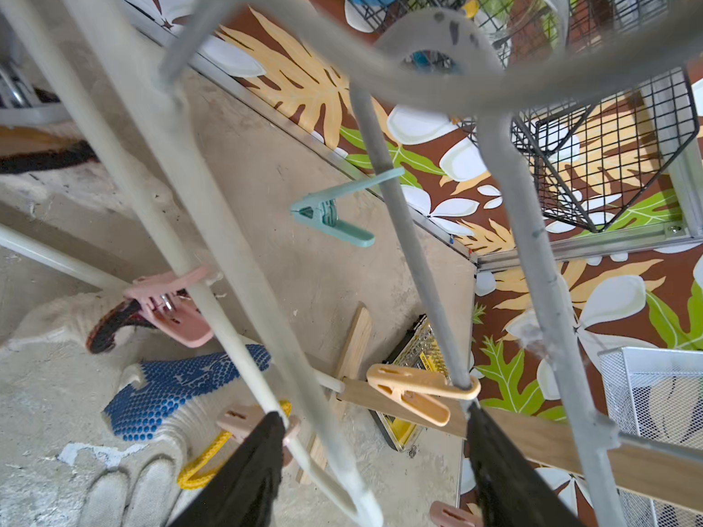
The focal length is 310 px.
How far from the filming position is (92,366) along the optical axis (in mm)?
306

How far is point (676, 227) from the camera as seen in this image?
452 millimetres

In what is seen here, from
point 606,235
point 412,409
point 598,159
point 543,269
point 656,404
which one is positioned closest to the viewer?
point 543,269

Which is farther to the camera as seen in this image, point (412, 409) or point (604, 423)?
point (412, 409)

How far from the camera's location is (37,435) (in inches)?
11.13

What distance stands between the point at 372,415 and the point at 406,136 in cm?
40.3

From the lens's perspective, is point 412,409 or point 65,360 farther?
point 65,360

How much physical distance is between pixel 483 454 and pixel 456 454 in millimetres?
598

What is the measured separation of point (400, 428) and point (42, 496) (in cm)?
38.5

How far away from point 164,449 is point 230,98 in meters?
0.386

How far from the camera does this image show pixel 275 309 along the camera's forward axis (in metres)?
0.090

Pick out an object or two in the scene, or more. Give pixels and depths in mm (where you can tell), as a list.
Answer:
- grey hanger (523,233)
- blue-dotted glove (173,388): 306 mm
- pink clip (235,419)

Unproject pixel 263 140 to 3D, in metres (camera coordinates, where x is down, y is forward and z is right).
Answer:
(-0.160, 0.431, -0.119)

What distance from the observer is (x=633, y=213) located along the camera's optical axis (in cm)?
47.4

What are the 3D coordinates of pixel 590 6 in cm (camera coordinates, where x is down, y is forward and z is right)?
(-21.3, 24.4, 21.1)

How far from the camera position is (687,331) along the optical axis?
428 millimetres

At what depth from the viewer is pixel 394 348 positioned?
1.694ft

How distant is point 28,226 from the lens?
29.5cm
